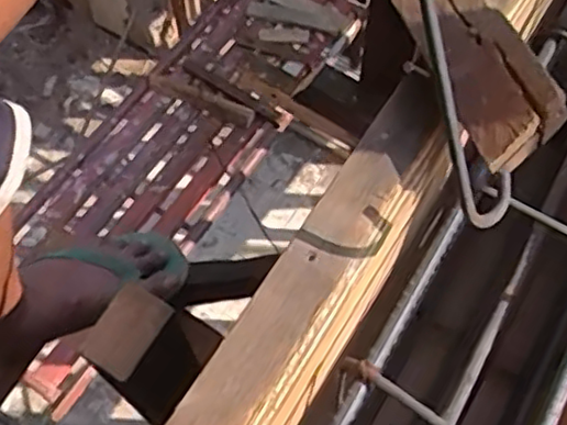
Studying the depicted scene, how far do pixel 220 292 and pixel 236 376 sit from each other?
0.449 meters

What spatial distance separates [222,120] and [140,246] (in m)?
1.522

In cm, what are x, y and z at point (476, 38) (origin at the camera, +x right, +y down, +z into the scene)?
(13.5, -12.1, 48.4)

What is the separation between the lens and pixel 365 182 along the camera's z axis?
1.645 feet

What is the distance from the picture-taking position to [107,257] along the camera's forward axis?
2.710 feet

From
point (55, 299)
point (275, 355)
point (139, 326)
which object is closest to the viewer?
point (275, 355)

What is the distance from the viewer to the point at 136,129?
7.902 feet

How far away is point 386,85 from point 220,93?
4.837 feet

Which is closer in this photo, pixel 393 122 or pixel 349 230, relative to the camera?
pixel 349 230

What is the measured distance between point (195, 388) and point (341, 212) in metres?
0.148

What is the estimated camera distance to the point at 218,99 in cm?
233.7

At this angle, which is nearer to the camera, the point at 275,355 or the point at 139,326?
the point at 275,355

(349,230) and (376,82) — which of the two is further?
(376,82)

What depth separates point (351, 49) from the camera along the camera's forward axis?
247.4 cm

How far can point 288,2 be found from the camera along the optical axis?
247.2 cm

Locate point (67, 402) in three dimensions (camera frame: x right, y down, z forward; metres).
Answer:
(-0.561, 0.487, 1.949)

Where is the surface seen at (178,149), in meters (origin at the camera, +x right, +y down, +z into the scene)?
(-0.344, -0.210, 2.348)

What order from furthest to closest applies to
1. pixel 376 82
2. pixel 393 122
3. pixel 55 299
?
pixel 376 82
pixel 55 299
pixel 393 122

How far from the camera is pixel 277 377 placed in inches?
17.43

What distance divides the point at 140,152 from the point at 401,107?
185.6 centimetres

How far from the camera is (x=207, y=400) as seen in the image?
17.30 inches

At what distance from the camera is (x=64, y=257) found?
2.680 ft
